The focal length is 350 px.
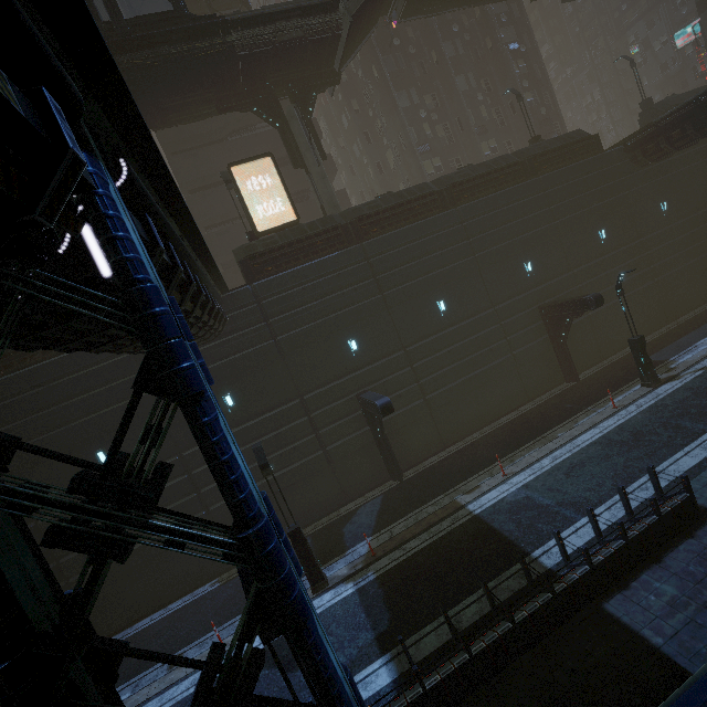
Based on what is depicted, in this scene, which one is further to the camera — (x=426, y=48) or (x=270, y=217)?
(x=426, y=48)

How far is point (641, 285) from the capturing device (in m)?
22.9

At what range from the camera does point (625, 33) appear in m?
51.7

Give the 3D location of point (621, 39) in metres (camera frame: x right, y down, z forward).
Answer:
(39.71, -46.59, 52.41)

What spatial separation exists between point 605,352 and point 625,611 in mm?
18271

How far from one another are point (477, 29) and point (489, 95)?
5.73 meters

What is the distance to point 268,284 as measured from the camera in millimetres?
17031

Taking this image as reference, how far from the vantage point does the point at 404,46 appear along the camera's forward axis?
103 feet

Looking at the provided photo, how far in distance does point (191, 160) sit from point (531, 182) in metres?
23.5

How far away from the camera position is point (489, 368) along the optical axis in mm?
19969

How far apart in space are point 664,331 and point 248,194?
99.4 feet

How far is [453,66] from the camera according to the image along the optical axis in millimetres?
30750

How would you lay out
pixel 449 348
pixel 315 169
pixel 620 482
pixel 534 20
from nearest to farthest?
pixel 620 482 < pixel 449 348 < pixel 315 169 < pixel 534 20

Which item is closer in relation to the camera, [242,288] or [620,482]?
[620,482]

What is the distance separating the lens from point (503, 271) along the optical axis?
20.5 meters

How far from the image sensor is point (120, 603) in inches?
611

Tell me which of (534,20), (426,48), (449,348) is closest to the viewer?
(449,348)

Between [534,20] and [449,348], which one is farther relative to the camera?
[534,20]

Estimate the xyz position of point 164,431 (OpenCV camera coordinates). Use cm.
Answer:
(-247, 102, 461)

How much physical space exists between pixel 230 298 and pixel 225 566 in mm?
12551

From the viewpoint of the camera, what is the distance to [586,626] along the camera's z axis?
8.04m

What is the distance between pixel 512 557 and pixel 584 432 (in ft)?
25.1

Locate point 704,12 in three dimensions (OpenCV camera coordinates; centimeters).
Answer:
(3082, -2995, 3106)
